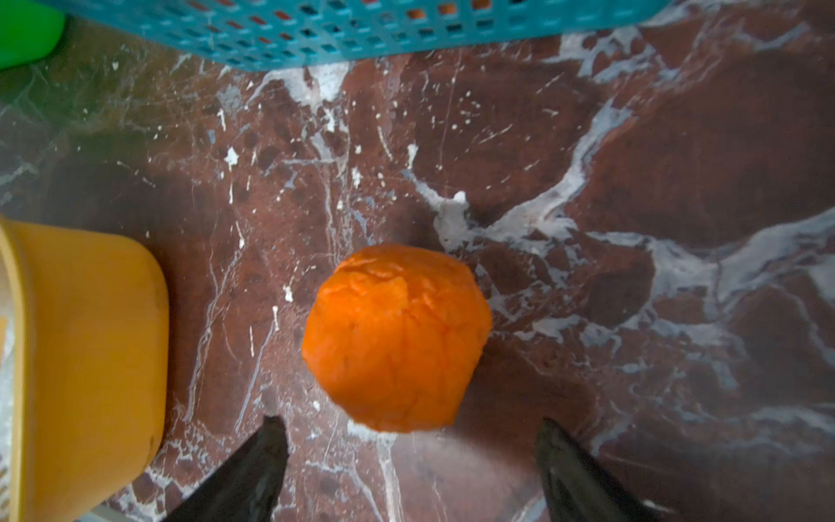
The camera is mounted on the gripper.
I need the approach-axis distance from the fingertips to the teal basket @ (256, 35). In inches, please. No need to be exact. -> 3 in
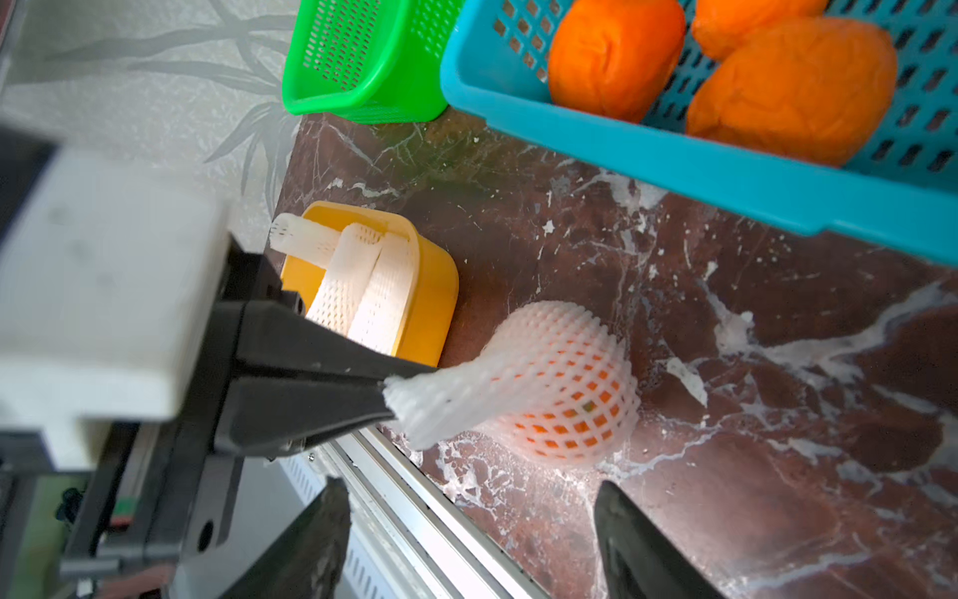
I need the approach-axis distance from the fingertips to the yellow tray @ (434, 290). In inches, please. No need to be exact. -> 7 in
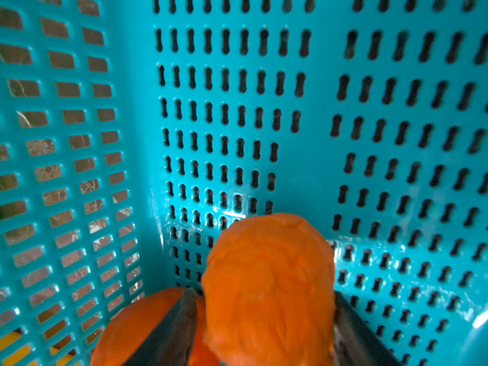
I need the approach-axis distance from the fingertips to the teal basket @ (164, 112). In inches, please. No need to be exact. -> 2 in
